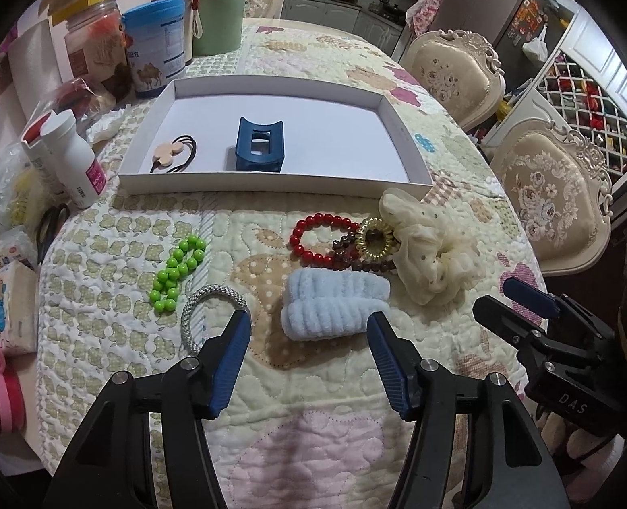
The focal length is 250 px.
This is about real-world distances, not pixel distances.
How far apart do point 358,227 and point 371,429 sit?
18.5cm

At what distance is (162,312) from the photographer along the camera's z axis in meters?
0.169

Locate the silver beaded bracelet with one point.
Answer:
(207,316)

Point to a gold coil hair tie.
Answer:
(377, 239)

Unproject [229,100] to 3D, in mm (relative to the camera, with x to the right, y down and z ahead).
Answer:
(-120, -224, 296)

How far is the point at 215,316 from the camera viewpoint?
0.586 ft

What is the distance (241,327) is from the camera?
106mm

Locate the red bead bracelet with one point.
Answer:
(320,242)

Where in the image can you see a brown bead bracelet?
(350, 258)

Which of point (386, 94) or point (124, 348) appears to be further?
point (386, 94)

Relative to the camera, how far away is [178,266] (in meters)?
0.181

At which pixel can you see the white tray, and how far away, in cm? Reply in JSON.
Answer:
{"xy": [271, 184], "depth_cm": 22.5}

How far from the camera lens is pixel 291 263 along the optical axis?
0.212 meters

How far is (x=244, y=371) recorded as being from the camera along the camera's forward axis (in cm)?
16.6

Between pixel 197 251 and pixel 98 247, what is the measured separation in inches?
4.27

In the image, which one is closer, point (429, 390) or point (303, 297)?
point (429, 390)

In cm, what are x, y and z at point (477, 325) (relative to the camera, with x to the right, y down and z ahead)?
(18.5, 7.9, 22.6)

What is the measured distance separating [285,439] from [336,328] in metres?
0.098

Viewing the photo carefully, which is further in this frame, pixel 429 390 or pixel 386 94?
pixel 386 94

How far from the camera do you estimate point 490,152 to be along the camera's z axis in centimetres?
127.5

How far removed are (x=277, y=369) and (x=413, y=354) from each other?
0.393 ft

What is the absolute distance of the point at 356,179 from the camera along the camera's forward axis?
0.742 ft

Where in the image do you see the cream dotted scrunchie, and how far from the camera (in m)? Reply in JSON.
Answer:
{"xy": [428, 252], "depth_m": 0.197}
